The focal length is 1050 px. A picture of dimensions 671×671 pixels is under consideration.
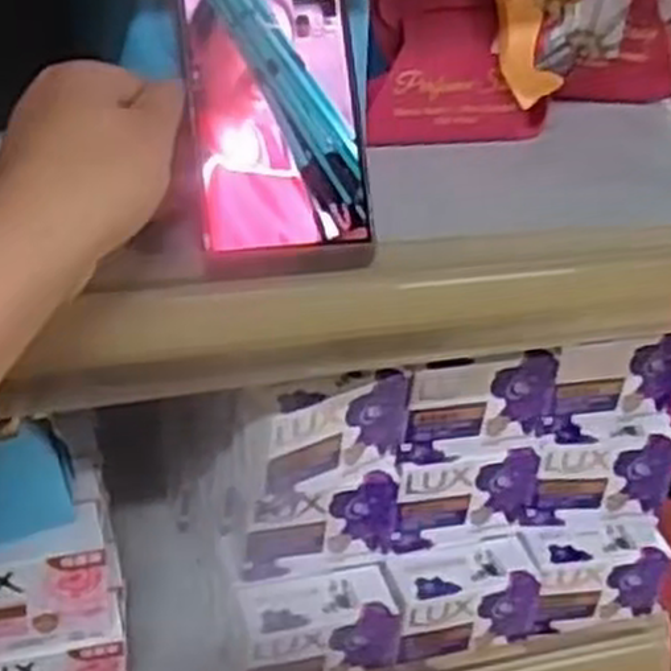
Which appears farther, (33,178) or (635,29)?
(635,29)

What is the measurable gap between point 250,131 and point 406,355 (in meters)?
0.17

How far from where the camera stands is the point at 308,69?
45.1 cm

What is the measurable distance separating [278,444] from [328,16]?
21.2 cm

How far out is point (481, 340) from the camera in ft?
1.89

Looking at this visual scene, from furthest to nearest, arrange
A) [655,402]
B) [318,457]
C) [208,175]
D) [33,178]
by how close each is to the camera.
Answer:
[655,402] > [318,457] > [208,175] > [33,178]

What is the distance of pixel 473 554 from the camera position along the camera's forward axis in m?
0.66

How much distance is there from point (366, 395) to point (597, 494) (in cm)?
18.7

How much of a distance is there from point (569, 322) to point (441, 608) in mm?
184

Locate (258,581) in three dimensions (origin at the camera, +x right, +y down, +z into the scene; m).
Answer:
(-0.044, 0.137, 0.597)

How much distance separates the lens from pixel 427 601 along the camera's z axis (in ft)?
2.06

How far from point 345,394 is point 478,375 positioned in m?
0.09

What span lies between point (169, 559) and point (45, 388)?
26.6cm

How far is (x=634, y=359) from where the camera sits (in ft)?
2.09

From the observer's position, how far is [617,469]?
0.66m

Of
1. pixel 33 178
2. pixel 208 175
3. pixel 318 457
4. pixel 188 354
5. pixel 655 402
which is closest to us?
pixel 33 178

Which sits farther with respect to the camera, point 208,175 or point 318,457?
point 318,457

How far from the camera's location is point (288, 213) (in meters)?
0.45

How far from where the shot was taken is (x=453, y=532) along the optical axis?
66.0cm

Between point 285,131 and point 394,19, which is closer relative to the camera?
point 285,131

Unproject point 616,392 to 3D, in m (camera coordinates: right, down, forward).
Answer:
(0.166, 0.034, 0.642)

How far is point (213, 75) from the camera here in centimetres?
43.6

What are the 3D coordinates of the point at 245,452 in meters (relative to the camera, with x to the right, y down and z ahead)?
(-0.048, 0.061, 0.554)
